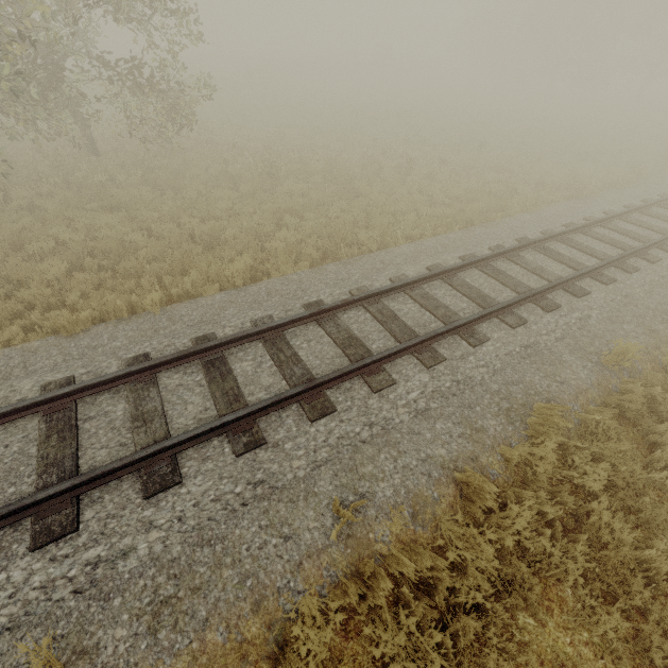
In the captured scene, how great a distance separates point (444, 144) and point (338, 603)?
19615mm

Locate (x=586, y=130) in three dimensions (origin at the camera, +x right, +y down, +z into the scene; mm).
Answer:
(16983, -13693, 22835)

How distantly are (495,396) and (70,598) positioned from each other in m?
5.83

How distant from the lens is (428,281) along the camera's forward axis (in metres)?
7.49

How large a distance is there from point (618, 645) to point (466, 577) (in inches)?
61.0

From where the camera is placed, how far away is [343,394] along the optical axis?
5.19 m

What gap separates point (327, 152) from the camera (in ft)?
56.8

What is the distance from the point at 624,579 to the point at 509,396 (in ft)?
8.04

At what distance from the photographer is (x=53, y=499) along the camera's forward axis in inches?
151

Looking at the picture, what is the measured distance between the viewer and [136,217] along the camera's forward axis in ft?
34.5

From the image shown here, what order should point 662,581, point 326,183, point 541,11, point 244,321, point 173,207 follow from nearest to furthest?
point 662,581 < point 244,321 < point 173,207 < point 326,183 < point 541,11

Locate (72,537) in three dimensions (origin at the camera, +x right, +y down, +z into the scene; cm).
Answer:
(-279, 218, 363)

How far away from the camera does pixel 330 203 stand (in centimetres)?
1183

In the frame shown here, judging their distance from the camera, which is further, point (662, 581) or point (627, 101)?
point (627, 101)

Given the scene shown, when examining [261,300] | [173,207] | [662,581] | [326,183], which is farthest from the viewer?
[326,183]

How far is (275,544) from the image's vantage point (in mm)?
3780

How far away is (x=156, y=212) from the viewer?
34.7 ft

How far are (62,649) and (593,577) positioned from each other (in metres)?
5.52

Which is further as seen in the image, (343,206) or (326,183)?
(326,183)

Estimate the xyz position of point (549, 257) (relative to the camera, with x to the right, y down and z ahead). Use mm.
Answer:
(5502, -1952, 8660)

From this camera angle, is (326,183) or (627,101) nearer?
(326,183)
